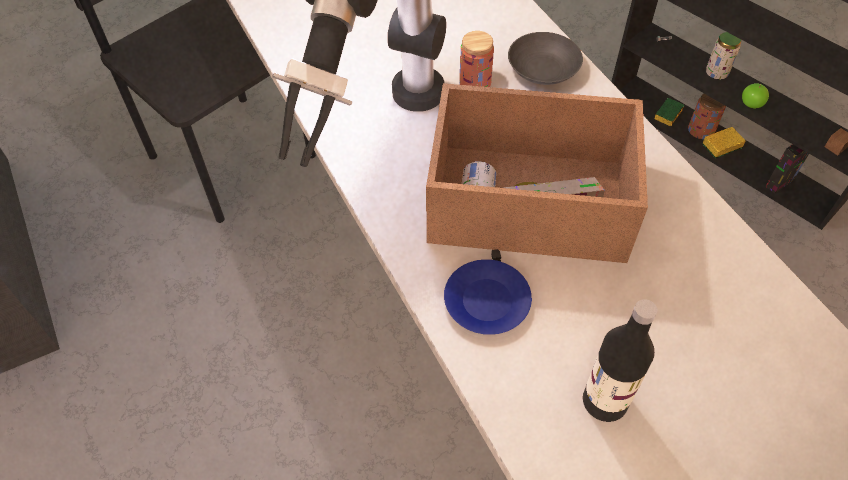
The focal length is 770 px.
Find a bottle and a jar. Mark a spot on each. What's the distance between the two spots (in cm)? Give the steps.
Bottle: pixel (621, 365), depth: about 111.6 cm
Jar: pixel (476, 59), depth: about 163.0 cm
Offset in the image plane: about 58.9 cm
Depth offset = 163.0 - 111.6 = 51.4 cm
Straight-line distance = sqrt(offset in the image plane^2 + depth offset^2) = sqrt(58.9^2 + 51.4^2) = 78.2 cm
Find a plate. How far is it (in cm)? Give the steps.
Pixel: (487, 297)
Edges: (444, 297), (531, 297)
Size in pixels = 531 - 444 = 87 px
Actual size: about 15.7 cm
Distance from the camera = focal length * actual size / size in pixels = 770 * 15.7 / 87 = 139.0 cm
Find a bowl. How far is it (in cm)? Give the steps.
Pixel: (545, 57)
Edges: (508, 58), (582, 58)
Size in pixels = 582 - 508 = 74 px
Actual size: about 16.6 cm
Distance from the camera = focal length * actual size / size in pixels = 770 * 16.6 / 74 = 172.7 cm
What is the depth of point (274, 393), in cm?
210.9
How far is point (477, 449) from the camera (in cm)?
201.3
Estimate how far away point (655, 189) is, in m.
1.553
